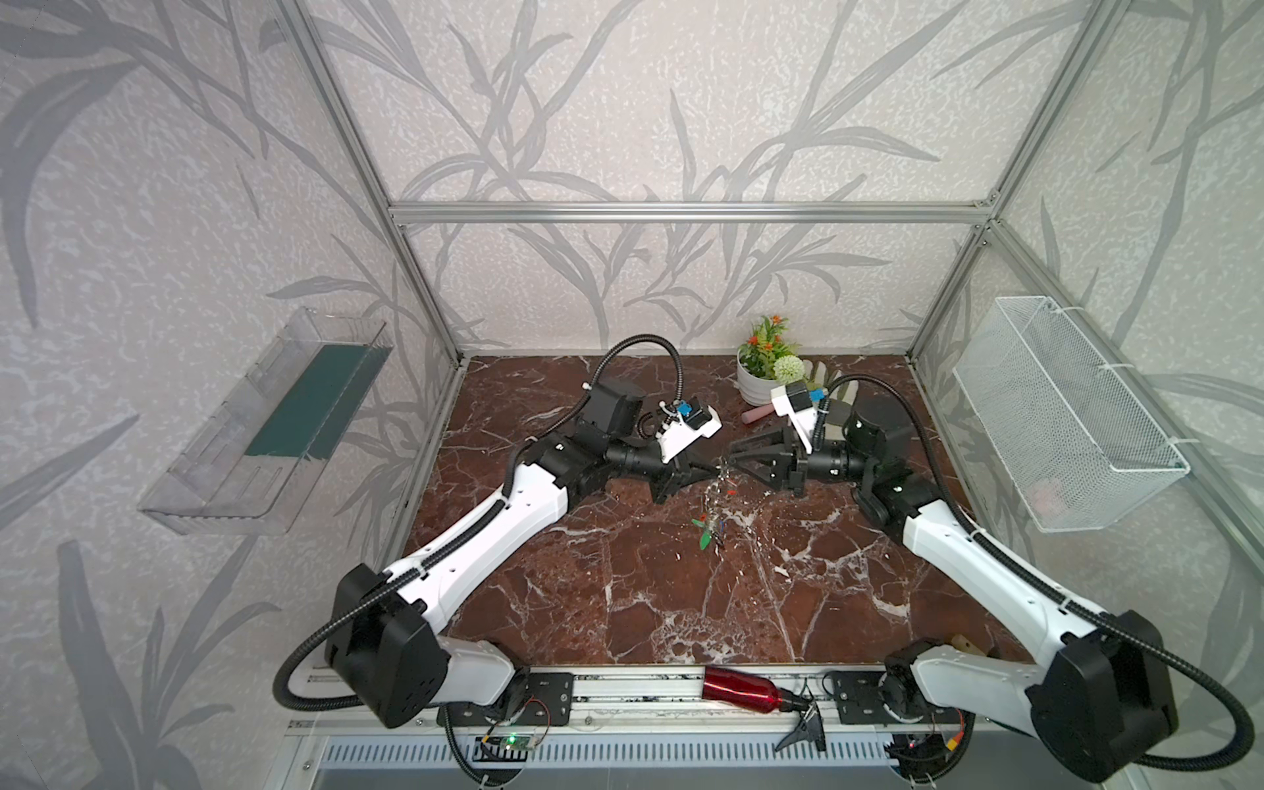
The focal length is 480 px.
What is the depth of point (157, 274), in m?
0.547
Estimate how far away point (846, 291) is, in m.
1.155
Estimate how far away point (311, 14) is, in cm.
73.4
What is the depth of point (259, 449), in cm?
65.9
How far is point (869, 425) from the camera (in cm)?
58.6
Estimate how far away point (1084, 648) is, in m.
0.405
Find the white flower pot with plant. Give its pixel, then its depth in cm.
(765, 361), 103.0 cm
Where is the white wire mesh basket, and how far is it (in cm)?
(1076, 457), 78.1 cm
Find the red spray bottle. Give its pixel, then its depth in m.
(738, 689), 0.727 m
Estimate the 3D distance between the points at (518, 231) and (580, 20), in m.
0.400
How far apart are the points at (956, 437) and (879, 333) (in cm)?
31.2
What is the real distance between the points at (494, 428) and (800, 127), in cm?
87.2
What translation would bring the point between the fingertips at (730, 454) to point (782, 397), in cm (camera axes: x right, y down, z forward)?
5.8, -8.1, -6.7
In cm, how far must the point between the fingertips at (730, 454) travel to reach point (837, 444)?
14.7
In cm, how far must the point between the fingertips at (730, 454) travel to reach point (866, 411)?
19.1
